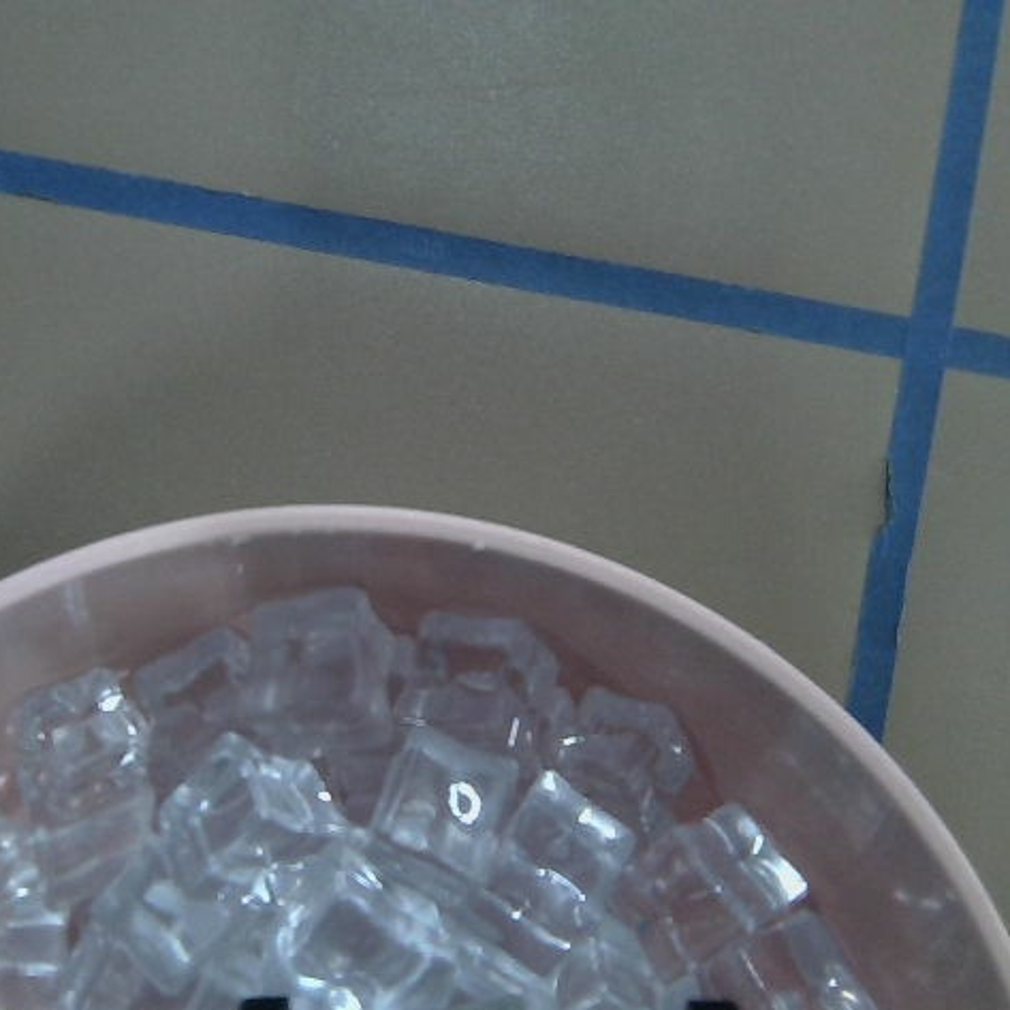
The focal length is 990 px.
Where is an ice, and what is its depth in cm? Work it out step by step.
Pixel: (445, 806)
Edges: (388, 778), (503, 823)
Size in the image = √((503 − 388)² + (823 − 778)²) = 123 px
Actual size ≈ 2.1 cm
Distance from the camera = focal length × actual size / size in the image = 990 × 2.1 / 123 = 16.9 cm
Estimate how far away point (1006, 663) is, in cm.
23.1
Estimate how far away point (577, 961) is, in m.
0.173
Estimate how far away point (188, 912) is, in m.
0.175
